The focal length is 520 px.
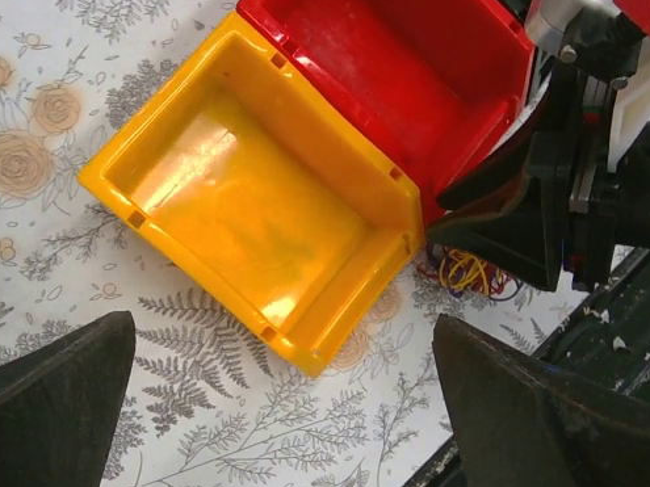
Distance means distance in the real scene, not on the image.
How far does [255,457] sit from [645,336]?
34.5 cm

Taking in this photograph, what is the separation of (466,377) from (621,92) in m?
0.13

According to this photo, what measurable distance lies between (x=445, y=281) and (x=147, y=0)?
0.28 m

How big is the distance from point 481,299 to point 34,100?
33.6 cm

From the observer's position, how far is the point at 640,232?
0.756 feet

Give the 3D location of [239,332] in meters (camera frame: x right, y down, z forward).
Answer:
(-0.057, 0.059, 0.338)

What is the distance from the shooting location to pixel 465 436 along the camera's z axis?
0.12 m

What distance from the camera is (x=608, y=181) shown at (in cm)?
21.3

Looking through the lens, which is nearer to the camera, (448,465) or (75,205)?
(75,205)

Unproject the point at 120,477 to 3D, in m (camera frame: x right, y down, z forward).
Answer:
(-0.129, 0.148, 0.310)

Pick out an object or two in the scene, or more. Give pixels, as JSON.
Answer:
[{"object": "cables", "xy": [470, 271]}]

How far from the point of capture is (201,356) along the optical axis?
329mm

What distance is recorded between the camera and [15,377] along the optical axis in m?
0.09

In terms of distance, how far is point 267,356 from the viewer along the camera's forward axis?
0.34m

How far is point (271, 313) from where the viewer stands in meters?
0.34

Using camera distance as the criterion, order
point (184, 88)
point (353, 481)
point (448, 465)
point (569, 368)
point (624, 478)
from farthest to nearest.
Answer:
point (569, 368), point (448, 465), point (353, 481), point (184, 88), point (624, 478)

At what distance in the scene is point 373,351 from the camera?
0.37 m

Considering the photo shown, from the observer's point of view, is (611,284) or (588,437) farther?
(611,284)
